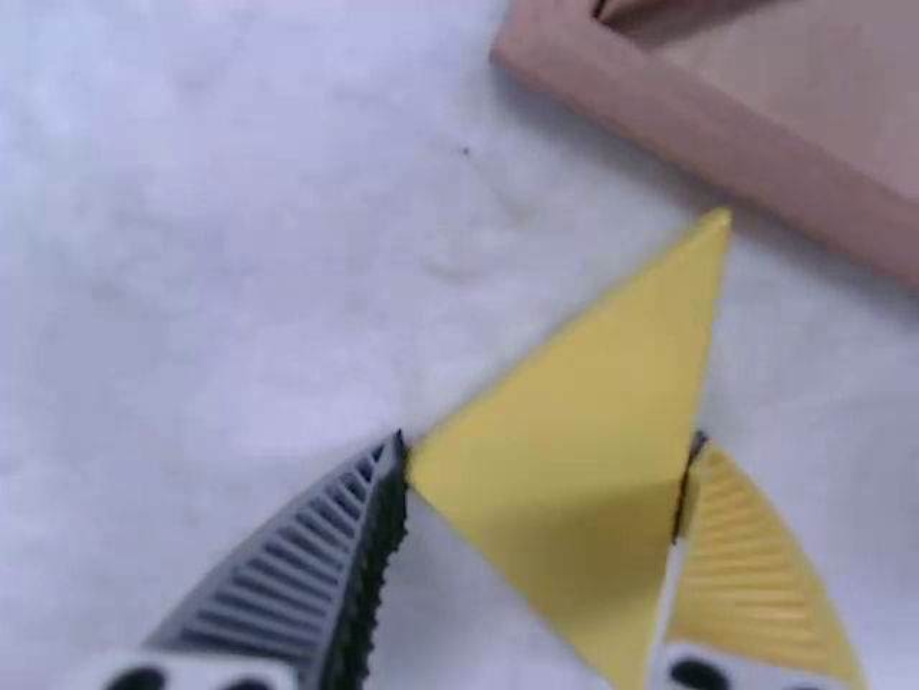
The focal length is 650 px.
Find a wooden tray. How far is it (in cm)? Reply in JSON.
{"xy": [783, 99], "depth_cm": 9.0}
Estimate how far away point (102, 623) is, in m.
0.136
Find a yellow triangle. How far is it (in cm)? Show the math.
Pixel: (556, 470)
Edge pixels: (465, 409), (687, 453)
Span in the image = √((687 − 465)² + (453 − 409)²) = 226 px
Physical span ≈ 3.7 cm
Distance from the camera = focal length × physical span ÷ span in the image = 650 × 3.7 ÷ 226 = 10.6 cm
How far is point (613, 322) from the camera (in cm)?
10.0
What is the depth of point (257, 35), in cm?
9.2
